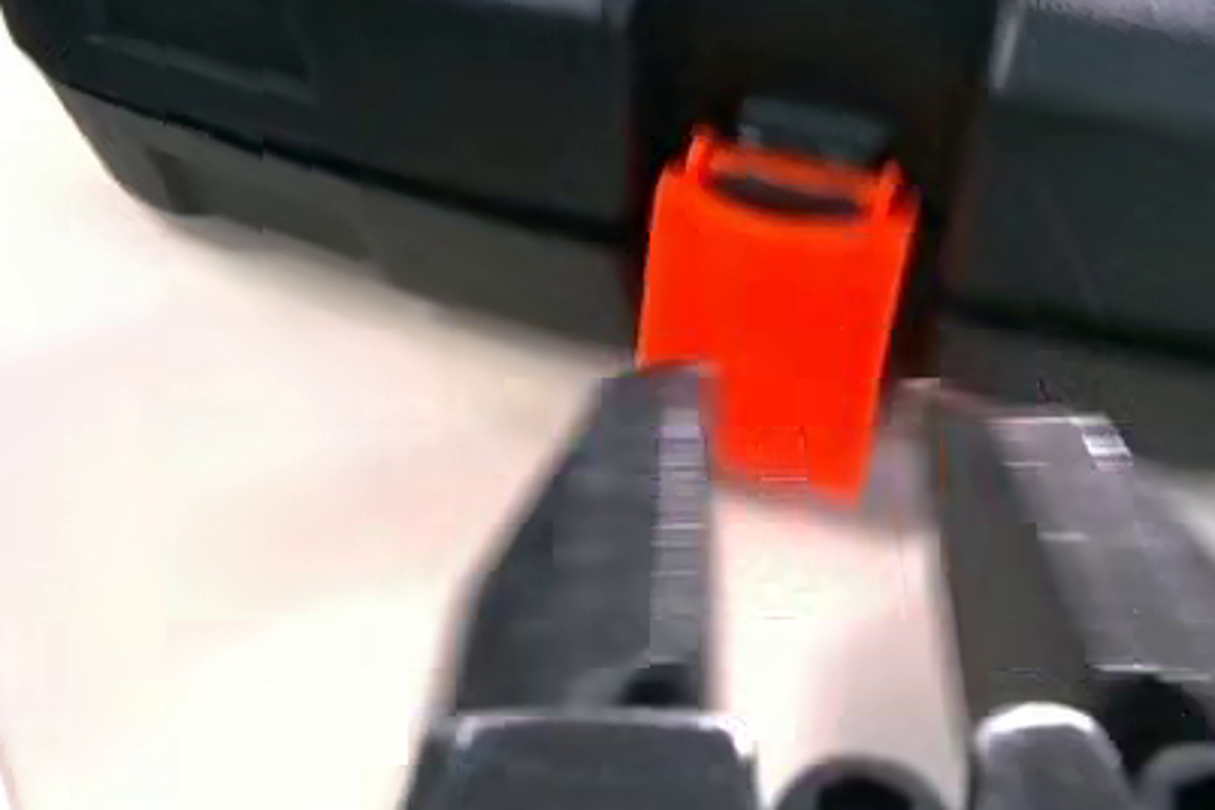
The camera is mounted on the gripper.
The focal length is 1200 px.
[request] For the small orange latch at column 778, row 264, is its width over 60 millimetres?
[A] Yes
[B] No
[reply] [B] No
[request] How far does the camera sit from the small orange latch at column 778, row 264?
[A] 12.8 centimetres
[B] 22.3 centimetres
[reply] [A] 12.8 centimetres
